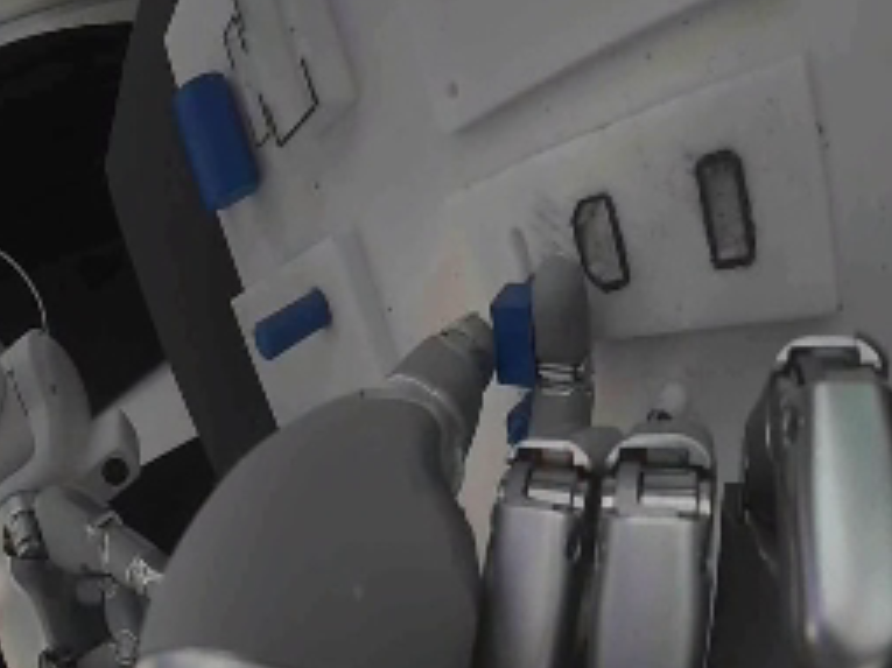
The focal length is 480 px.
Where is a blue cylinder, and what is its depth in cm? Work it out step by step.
Pixel: (215, 141)
Edge pixels: (194, 82), (237, 200)
Span in the image = sqrt((237 - 194)^2 + (200 - 82)^2) = 126 px
Physical span ≈ 5.8 cm
Depth = focal length * physical span / span in the image = 480 * 5.8 / 126 = 22.1 cm
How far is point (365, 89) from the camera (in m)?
0.174
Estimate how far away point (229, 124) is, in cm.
22.5
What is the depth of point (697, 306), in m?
0.117
